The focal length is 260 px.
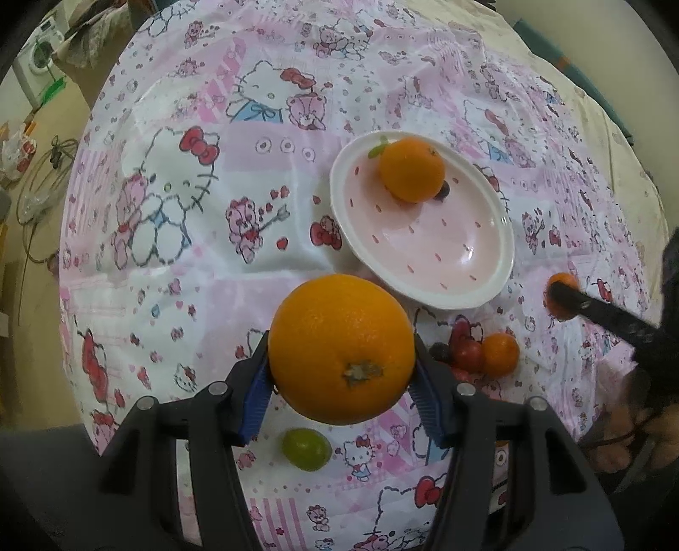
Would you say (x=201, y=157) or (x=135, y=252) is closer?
(x=135, y=252)

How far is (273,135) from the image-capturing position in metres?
0.217

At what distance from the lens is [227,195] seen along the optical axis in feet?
0.628

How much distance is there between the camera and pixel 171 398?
0.134 m

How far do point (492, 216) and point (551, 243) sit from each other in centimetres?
13.2

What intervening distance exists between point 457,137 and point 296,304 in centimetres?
33.5

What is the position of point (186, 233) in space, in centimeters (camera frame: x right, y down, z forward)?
(-11.8, -2.9, 17.3)

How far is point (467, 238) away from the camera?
0.828 ft

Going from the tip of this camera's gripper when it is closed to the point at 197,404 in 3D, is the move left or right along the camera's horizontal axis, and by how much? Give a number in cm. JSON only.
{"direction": "left", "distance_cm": 4.4}

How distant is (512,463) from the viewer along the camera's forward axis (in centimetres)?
5.0

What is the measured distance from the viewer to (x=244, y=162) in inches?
7.92

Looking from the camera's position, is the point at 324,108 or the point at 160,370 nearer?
the point at 160,370

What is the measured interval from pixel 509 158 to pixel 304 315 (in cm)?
39.2

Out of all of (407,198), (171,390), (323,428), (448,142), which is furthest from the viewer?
(448,142)

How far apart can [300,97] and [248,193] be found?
0.142m

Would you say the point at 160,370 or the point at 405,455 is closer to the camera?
the point at 160,370

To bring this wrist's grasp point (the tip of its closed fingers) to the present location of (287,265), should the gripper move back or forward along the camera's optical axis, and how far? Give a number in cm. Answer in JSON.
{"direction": "forward", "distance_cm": 6.4}

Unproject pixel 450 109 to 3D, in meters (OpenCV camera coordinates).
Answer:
(0.169, -0.250, 0.321)

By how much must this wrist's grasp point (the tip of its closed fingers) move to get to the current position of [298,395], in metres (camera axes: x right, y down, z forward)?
(-0.015, 0.009, -0.046)

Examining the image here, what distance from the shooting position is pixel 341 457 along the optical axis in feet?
0.509

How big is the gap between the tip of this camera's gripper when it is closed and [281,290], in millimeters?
75

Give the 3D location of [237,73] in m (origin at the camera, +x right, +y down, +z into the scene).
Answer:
(-0.125, -0.239, 0.228)

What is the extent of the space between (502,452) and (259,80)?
0.483m

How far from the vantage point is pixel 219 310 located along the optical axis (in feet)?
0.546

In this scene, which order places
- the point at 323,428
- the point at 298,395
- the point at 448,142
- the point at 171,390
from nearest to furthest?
the point at 298,395, the point at 171,390, the point at 323,428, the point at 448,142

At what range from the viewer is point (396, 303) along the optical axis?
101 mm

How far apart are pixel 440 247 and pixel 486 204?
0.293 feet
